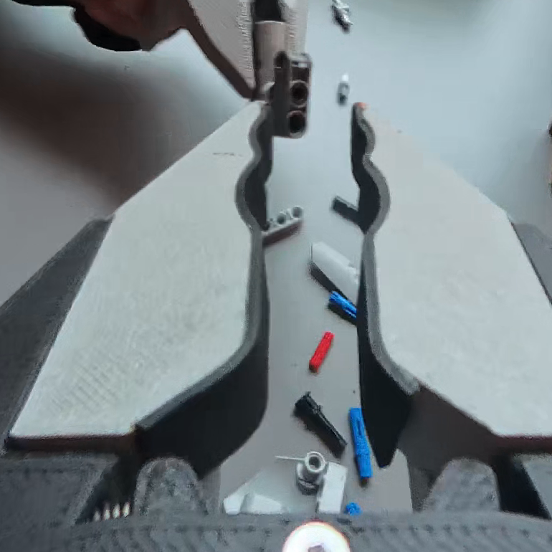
I need the actual distance from the spot at 294,545 to the grey Lego connector near 291,100, not the on-screen one. Tell me briefly.
Best guess: 0.115 metres.
At what distance from the camera does the spot at 265,502 appear? Answer in a sentence.
I'd estimate 0.220 metres.
Let me know the depth of the grey Lego connector near 291,100. Tell me briefly.
Estimated at 0.147 metres.
What's the depth of the spot at 294,545 in this frame? Tell me briefly.
Roughly 0.057 metres.
